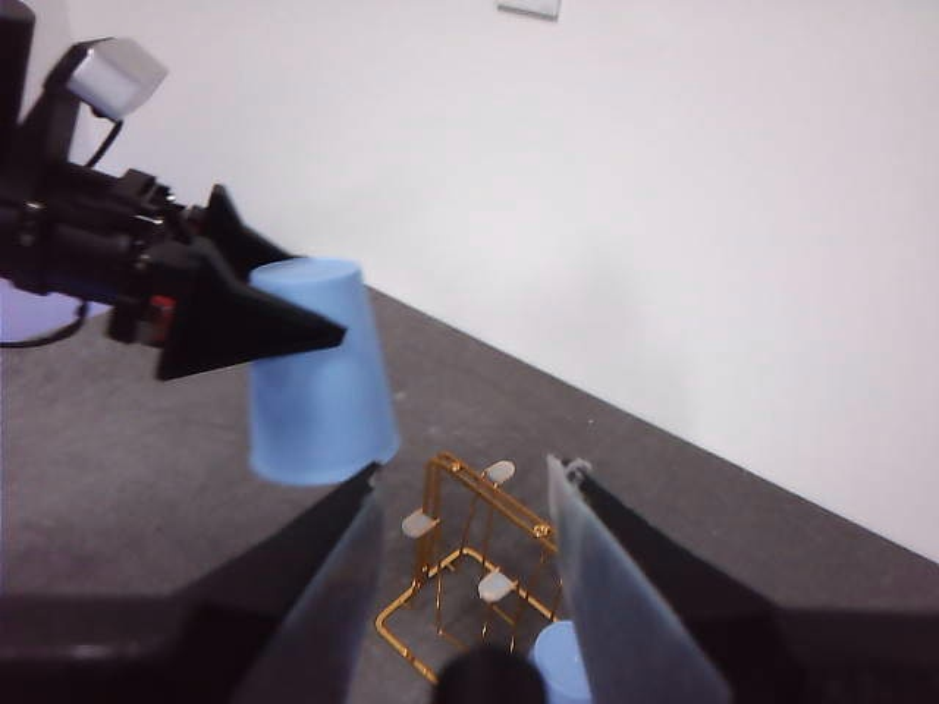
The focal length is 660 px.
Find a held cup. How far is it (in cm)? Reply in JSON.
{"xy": [316, 374], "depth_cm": 34.7}
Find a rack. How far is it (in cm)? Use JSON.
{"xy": [470, 550], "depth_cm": 68.3}
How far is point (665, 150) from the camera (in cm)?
75.6
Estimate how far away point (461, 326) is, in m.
1.035
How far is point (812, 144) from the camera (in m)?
0.672
